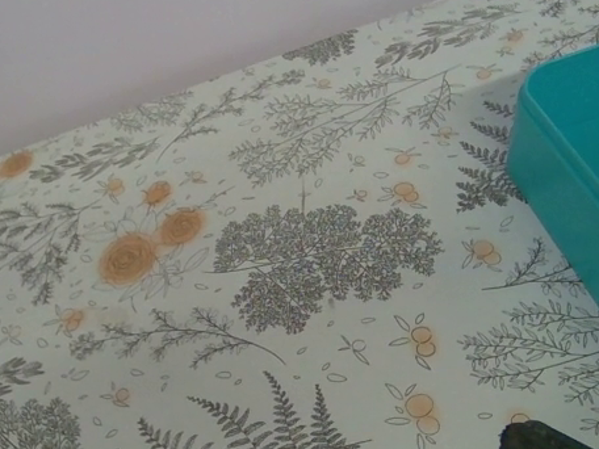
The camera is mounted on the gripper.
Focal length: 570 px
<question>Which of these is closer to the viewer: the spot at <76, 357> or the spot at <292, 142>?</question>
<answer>the spot at <76, 357></answer>
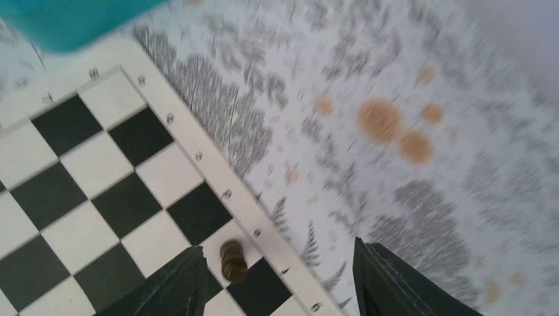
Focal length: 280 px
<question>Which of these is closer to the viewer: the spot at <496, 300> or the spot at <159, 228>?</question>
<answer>the spot at <159, 228></answer>
